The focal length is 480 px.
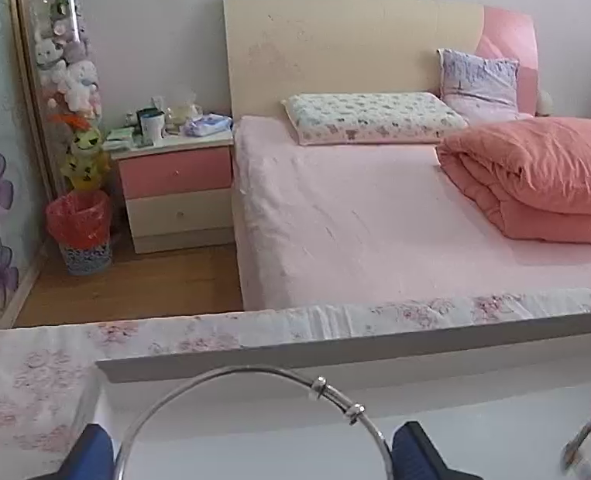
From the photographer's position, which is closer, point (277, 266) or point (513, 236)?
point (277, 266)

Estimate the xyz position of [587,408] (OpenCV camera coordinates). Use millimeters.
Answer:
(166, 86, 217)

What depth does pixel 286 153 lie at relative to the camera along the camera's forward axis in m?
1.567

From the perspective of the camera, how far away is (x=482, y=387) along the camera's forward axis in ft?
0.765

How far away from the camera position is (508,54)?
1986 millimetres

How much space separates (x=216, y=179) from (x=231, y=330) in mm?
1548

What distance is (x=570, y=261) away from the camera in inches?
38.63

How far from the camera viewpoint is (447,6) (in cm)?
189.1

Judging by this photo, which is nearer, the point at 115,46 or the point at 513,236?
the point at 513,236

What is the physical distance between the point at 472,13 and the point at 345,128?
98.0cm

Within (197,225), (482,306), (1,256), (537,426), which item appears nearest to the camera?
(537,426)

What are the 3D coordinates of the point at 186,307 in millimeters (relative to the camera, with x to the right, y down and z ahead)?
(-364, 223, 1551)

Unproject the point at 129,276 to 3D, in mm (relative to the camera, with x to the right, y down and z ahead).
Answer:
(-626, 130, 1724)

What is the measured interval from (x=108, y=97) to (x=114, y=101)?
29mm

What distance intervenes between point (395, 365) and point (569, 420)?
0.341 ft

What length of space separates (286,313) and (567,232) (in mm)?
983

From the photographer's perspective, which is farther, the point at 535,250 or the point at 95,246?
the point at 95,246

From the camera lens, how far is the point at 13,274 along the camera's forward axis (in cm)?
154.2

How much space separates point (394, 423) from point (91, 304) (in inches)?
61.42

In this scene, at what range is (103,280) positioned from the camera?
1.712 m

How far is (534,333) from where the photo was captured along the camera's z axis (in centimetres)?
24.3

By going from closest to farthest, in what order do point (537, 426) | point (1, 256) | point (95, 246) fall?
point (537, 426) < point (1, 256) < point (95, 246)

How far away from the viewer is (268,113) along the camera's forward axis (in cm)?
197.4
